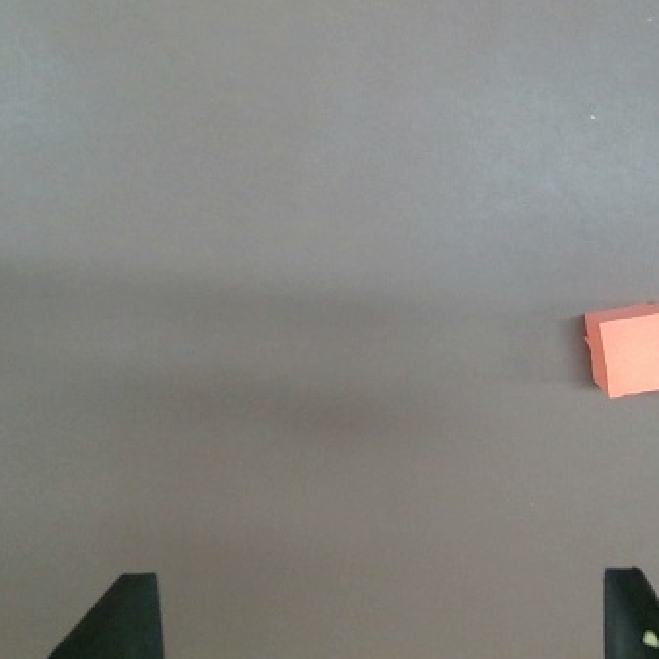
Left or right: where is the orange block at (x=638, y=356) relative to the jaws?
right

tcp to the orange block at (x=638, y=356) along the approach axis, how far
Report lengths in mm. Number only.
399

